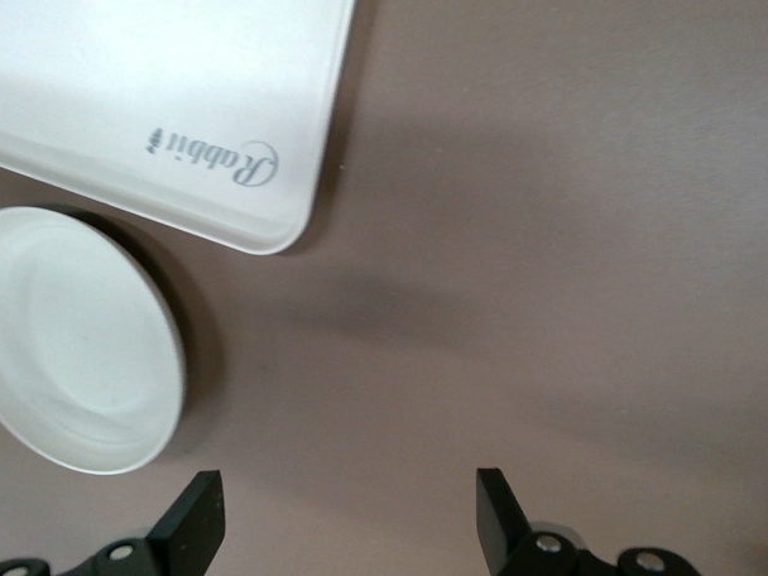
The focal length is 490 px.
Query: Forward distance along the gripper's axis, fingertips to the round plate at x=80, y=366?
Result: 205 mm.
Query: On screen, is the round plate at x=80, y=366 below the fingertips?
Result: No.
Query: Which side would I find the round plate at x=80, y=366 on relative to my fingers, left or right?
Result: Left.
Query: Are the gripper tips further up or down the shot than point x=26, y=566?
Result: Up.
